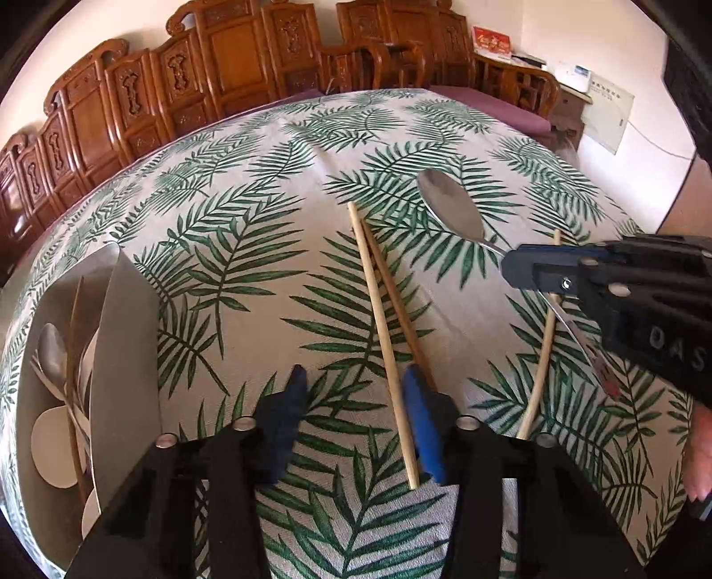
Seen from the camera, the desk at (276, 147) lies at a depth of 29 cm.
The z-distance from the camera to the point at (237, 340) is 15 cm.
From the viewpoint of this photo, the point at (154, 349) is 14 cm away.
